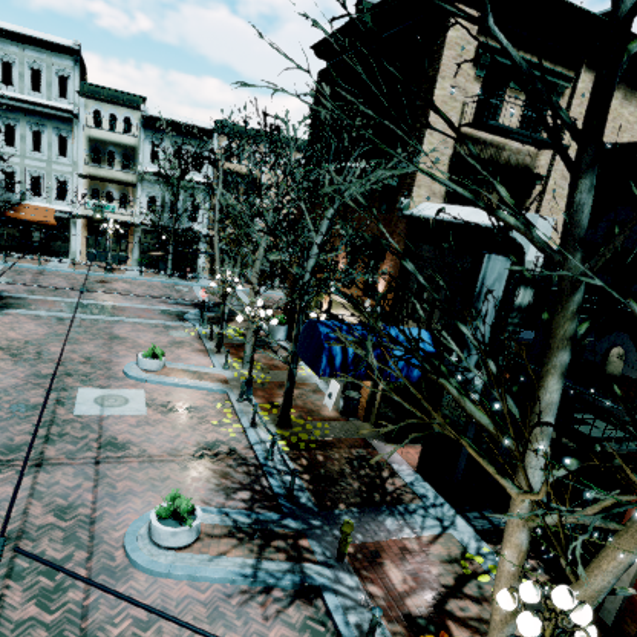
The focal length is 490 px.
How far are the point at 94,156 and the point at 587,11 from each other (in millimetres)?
32901

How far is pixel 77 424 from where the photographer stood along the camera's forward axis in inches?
558

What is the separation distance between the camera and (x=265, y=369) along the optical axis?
21.2 m

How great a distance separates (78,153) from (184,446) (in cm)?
3053

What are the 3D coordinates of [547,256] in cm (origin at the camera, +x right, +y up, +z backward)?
(265, 69, -571)

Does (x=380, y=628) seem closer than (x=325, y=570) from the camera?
Yes

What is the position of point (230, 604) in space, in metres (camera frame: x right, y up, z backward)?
(-1.63, -5.32, -8.62)

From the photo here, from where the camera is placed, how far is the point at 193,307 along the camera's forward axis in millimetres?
30765

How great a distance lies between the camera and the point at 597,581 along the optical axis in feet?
17.9

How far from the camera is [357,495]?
12.7m

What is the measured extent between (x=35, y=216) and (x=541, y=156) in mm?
32703

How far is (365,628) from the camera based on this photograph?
836 centimetres

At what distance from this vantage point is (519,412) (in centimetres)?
636

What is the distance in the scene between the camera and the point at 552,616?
4.93 meters

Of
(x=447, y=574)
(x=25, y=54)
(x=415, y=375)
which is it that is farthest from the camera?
(x=25, y=54)

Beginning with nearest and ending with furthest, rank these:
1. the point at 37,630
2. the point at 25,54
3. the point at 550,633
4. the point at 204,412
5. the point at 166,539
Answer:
the point at 550,633 < the point at 37,630 < the point at 166,539 < the point at 204,412 < the point at 25,54

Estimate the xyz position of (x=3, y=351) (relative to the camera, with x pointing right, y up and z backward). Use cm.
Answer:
(-1181, -134, -1866)

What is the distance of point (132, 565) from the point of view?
9.17 m

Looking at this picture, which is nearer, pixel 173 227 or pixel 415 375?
pixel 415 375

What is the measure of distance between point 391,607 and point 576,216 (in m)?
7.73

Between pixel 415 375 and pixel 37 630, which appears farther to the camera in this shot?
pixel 415 375

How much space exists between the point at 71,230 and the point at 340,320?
1415 inches

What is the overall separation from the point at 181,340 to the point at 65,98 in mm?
22894
